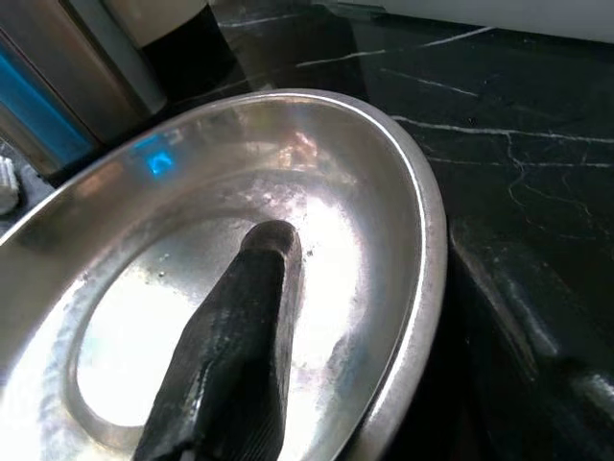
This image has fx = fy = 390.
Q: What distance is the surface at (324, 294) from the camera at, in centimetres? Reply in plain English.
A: Approximately 12.5cm.
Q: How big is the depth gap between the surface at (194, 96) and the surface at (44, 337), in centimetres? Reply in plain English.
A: 12.2cm.
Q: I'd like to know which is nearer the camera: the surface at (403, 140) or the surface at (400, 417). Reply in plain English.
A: The surface at (400, 417), it seems.
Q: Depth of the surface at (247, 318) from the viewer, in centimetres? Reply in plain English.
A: The depth is 6.1cm.
